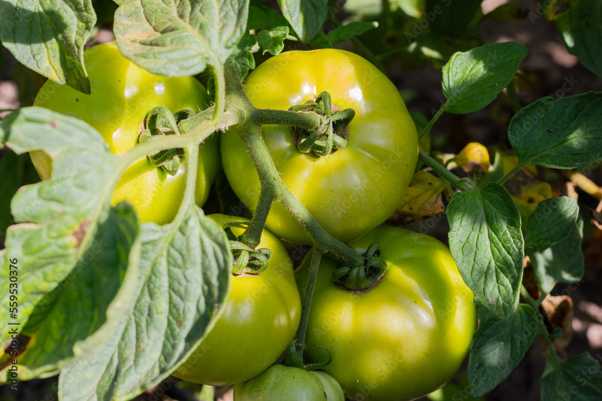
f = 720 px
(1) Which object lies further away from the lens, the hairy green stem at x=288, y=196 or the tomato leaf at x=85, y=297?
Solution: the hairy green stem
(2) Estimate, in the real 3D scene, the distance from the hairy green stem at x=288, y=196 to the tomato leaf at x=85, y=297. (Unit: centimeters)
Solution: 9 centimeters
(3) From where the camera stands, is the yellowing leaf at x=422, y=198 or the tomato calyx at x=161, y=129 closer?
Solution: the tomato calyx
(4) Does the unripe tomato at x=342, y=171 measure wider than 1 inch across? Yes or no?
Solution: yes
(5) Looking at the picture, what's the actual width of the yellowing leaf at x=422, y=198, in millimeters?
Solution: 20 millimeters
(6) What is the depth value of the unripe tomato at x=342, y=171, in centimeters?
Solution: 29 centimeters
